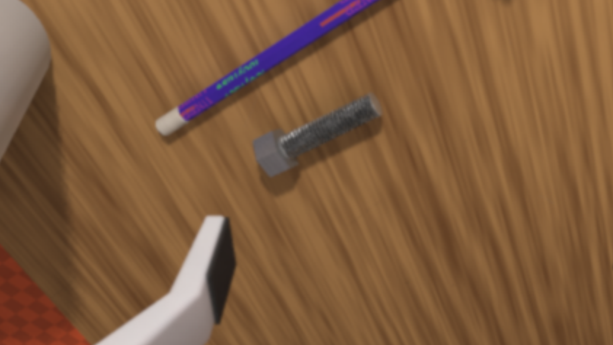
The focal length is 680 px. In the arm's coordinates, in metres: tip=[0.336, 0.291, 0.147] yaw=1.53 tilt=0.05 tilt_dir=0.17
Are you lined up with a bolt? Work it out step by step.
Bolt: at (322, 128)
Where the gripper would land: (408, 0)
Gap right in the image ≈ -0.038 m
Gap up in the image ≈ -0.055 m
Image right, in the arm's axes = (cos(yaw), sin(yaw)) = (cos(1.53), sin(1.53)) = (0.041, 0.999)
Image up, in the arm's axes = (-sin(yaw), cos(yaw)) = (-0.999, 0.041)
Move = gap right * image right + gap up * image up = -0.038 * (0.041, 0.999) + (-0.055) * (-0.999, 0.041) = (0.053, -0.040) m
Target = tip + move = (0.336, 0.291) + (0.053, -0.040) = (0.389, 0.251) m
Length of the move = sqrt(0.053^2 + (-0.040)^2) = 0.066 m
Lined up (within 0.02 m)? 0.066 >= 0.02, so no
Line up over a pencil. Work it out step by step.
Pencil: at (290, 45)
Where the gripper would land: (408, 0)
Gap right in the image ≈ -0.049 m
Gap up in the image ≈ -0.017 m
Image right, in the arm's axes = (cos(yaw), sin(yaw)) = (cos(1.53), sin(1.53)) = (0.041, 0.999)
Image up, in the arm's axes = (-sin(yaw), cos(yaw)) = (-0.999, 0.041)
Move = gap right * image right + gap up * image up = -0.049 * (0.041, 0.999) + (-0.017) * (-0.999, 0.041) = (0.015, -0.050) m
Target = tip + move = (0.336, 0.291) + (0.015, -0.050) = (0.351, 0.241) m
Length of the move = sqrt(0.015^2 + (-0.050)^2) = 0.052 m
Lined up before the move (within 0.02 m)? 0.052 >= 0.02, so no
